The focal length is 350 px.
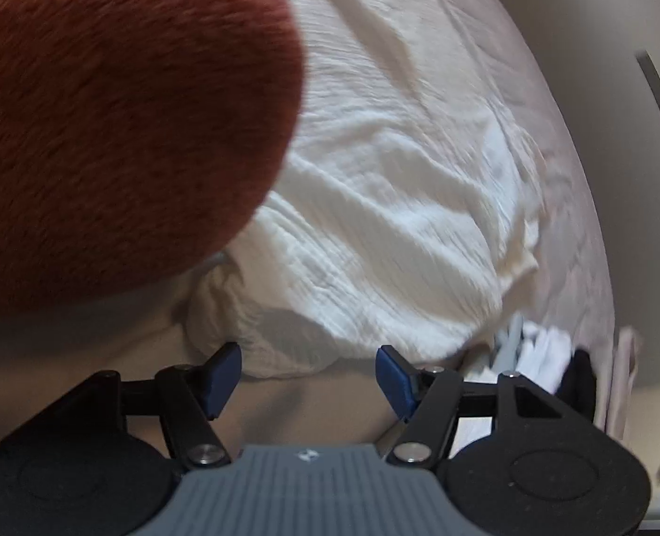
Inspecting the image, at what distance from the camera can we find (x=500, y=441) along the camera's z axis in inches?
2.26

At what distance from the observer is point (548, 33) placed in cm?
125.8

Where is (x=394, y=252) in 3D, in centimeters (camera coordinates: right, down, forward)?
(4.9, -1.2, 26.1)

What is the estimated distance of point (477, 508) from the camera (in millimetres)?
42

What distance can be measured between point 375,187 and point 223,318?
0.162 meters

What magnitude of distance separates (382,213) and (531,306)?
1.017ft

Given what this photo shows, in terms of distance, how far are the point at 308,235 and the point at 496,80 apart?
1.848 ft

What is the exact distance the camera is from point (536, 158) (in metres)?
0.536

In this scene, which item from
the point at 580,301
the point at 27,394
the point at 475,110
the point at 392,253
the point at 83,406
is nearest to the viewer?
the point at 83,406

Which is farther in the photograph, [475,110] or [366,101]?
[475,110]

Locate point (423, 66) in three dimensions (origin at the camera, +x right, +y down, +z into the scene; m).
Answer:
(0.119, -0.249, 0.375)

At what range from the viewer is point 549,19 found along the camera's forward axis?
1256 millimetres

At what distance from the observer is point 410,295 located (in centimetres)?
25.8

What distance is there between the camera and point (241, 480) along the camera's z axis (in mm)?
49

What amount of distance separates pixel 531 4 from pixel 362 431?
2.220 meters

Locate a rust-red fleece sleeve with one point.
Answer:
(95, 107)

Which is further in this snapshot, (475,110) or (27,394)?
(475,110)

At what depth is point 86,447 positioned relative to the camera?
1.89 inches
